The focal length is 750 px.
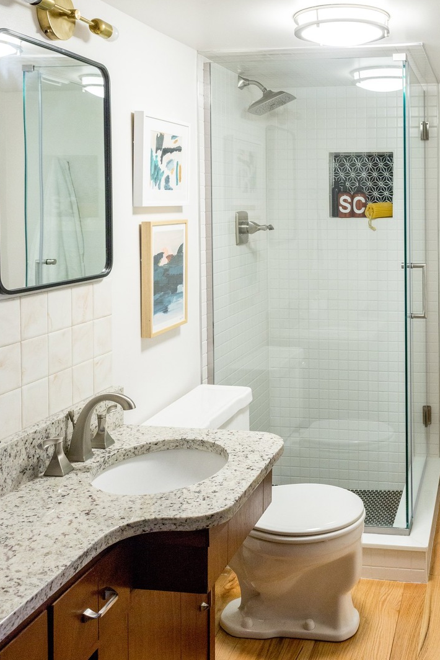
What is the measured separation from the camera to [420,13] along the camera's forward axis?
8.23 feet

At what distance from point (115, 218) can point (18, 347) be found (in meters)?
0.72

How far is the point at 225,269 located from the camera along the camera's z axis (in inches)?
129

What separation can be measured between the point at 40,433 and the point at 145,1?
1.38 m

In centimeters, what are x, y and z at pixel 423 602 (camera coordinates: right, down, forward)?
(77, 103, 284)

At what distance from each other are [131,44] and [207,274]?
109cm

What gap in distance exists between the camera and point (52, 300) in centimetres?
202

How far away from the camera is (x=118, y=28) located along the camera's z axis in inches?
96.0

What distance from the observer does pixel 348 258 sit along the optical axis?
3113 mm

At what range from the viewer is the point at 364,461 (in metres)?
3.19

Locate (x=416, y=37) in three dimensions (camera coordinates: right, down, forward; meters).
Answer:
(0.75, -1.12, 2.86)

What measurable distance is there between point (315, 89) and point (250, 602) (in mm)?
1991

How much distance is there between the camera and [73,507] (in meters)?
1.62

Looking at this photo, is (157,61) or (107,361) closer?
(107,361)

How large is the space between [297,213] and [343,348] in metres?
0.61

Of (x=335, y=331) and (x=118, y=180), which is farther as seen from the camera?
(x=335, y=331)

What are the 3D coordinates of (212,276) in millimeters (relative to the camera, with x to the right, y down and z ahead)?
(-34, -235, 3312)

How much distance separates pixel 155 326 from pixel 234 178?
86 cm

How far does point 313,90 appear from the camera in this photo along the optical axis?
9.92 ft

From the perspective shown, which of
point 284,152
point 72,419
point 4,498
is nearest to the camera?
point 4,498

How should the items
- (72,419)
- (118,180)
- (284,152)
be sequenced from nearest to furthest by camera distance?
(72,419), (118,180), (284,152)

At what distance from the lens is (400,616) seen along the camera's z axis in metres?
2.73

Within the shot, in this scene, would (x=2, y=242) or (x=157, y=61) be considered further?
(x=157, y=61)
